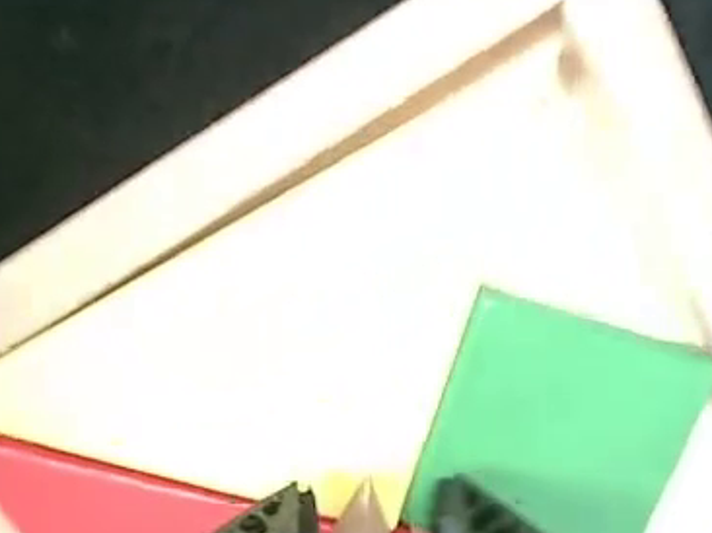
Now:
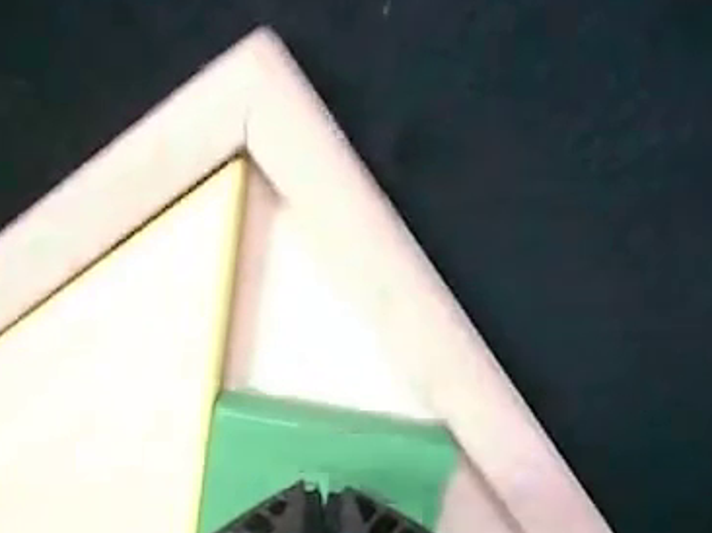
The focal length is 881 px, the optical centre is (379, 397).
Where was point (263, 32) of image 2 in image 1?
out of view
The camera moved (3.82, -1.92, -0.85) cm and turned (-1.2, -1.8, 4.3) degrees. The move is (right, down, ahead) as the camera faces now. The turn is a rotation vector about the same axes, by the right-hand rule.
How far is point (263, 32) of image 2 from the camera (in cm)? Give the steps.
Match in image 1: out of view, so can't triangulate
Depth ≈ 11.7 cm
